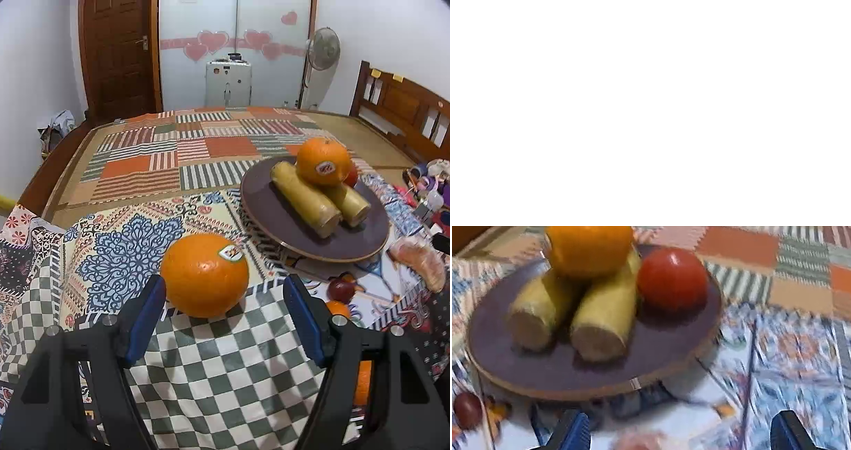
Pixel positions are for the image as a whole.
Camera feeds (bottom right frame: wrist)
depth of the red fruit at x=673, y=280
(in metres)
Roughly 0.238 m.
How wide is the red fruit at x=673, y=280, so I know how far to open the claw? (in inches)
About 2.0 in.
